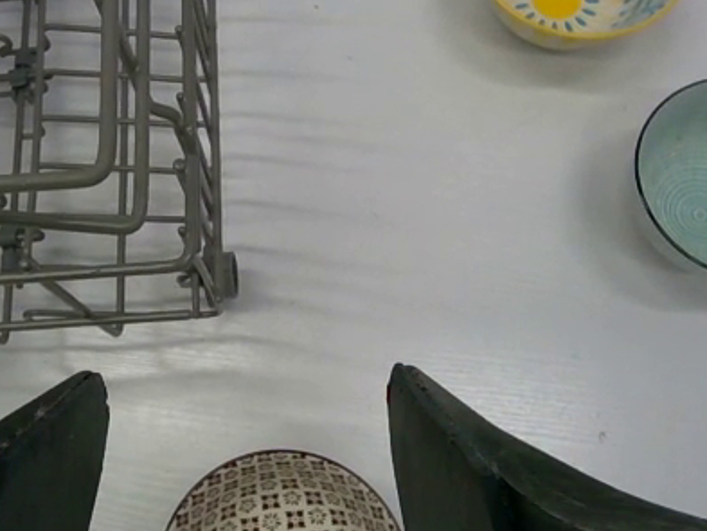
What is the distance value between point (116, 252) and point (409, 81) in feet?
0.688

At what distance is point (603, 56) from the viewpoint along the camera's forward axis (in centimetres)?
46.7

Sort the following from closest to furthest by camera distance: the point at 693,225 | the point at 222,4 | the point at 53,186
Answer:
the point at 53,186
the point at 693,225
the point at 222,4

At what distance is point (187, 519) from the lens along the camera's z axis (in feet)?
1.065

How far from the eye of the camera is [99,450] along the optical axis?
0.443 feet

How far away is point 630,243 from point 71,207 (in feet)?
1.063

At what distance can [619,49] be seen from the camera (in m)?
0.468

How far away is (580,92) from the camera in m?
0.459

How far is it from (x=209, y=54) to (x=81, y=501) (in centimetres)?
37.0

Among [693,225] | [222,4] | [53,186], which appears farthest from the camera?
[222,4]

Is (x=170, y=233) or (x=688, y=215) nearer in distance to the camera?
(x=170, y=233)

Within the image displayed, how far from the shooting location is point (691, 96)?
1.313 feet

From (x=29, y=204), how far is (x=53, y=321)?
0.106 meters

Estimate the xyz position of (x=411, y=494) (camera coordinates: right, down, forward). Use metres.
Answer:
(0.010, 0.041, 0.127)

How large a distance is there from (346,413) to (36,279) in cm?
19.9

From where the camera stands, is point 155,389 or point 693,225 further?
point 693,225

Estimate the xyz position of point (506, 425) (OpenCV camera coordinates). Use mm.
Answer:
(83, 89, 400)

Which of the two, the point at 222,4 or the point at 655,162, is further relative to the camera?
the point at 222,4

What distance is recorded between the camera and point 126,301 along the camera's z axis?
39.6 cm

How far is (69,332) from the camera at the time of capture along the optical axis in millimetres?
399

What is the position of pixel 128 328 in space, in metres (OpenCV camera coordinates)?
(-0.131, 0.037, 0.403)

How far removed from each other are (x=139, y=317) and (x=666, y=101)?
11.49 inches

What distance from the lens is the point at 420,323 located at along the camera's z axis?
1.356 feet
